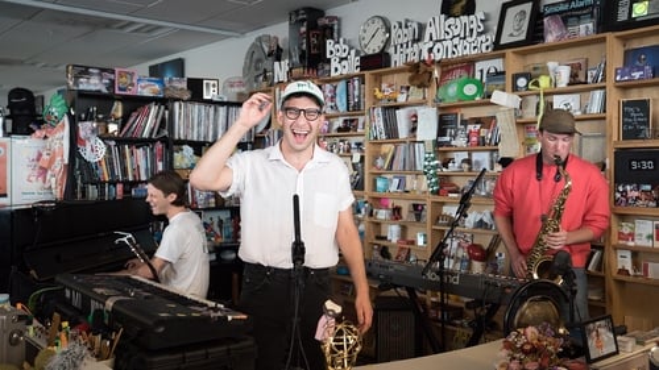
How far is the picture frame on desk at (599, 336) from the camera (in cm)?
183.6
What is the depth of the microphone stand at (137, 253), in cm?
327.4
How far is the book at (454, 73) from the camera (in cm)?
499.2
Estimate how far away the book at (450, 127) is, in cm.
502.3
